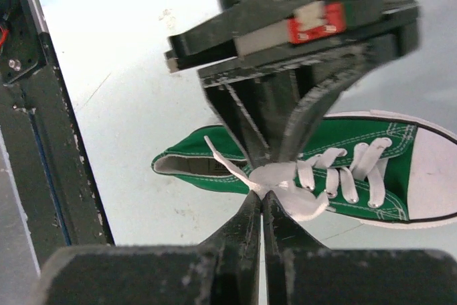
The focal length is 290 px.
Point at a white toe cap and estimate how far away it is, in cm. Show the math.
Location: (446, 180)
Edge pixels: (443, 216), (451, 140)
Span in pixels = √((451 − 443)² + (216 − 140)²) = 76 px
Physical span ≈ 5.5 cm
Distance from the camera = focal length × physical span ÷ span in pixels = 290 × 5.5 ÷ 76 = 21.0 cm
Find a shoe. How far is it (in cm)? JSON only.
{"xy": [391, 171], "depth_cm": 21.5}
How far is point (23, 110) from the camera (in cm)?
38.1
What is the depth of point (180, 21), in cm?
31.4
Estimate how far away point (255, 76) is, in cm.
13.0
